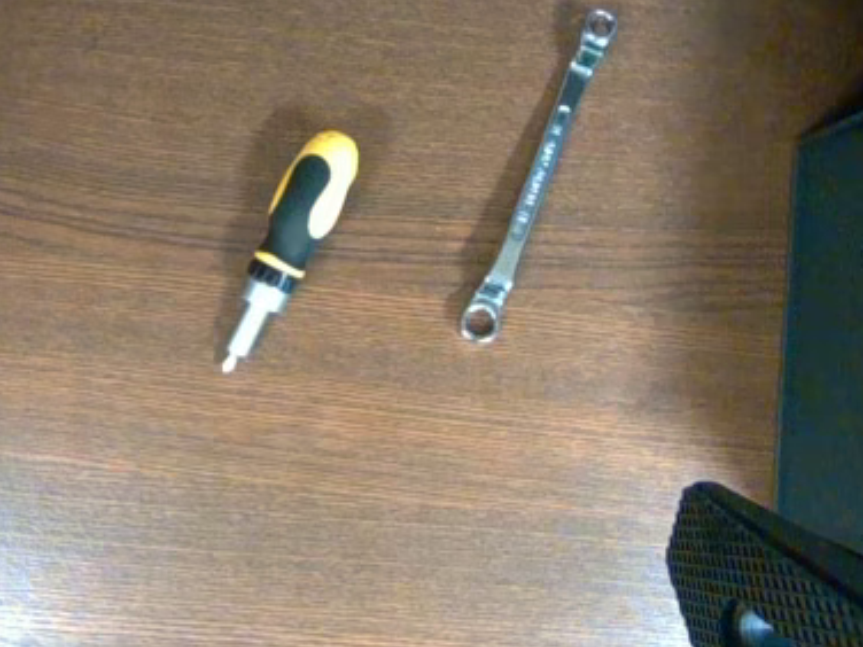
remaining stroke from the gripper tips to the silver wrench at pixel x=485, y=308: 23 cm.
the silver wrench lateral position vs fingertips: Right 7 cm.
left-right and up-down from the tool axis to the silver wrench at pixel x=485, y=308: Right 7 cm, down 10 cm.
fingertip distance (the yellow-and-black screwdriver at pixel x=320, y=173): 24 cm.
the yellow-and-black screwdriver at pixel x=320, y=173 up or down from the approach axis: Down.
